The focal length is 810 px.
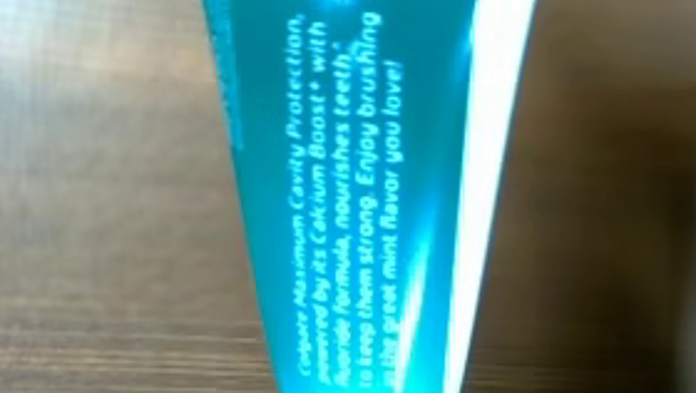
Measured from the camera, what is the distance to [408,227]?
0.063 meters

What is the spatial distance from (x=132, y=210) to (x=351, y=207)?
0.146 metres

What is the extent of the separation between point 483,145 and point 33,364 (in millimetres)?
178

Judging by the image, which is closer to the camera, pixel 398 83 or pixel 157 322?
pixel 398 83

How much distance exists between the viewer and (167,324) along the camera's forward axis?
0.207 meters

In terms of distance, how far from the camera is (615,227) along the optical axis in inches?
8.12

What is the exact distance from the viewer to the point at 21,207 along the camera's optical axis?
198mm

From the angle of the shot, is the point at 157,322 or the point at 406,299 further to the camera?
the point at 157,322

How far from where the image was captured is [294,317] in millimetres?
68

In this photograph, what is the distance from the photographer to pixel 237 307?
207 mm

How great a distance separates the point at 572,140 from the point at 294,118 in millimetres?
151

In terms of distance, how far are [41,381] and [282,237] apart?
0.550 feet

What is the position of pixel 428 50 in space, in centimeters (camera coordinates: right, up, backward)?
(0.6, 1.0, -5.9)

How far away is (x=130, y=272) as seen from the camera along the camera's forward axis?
20.3 cm

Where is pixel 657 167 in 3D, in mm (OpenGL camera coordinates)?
(79, 7, -203)

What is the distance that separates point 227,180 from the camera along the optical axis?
199 millimetres

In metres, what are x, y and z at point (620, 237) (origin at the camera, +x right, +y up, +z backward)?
(0.071, -0.011, -0.207)

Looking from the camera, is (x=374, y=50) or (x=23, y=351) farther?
(x=23, y=351)

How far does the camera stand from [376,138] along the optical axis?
6.1 centimetres
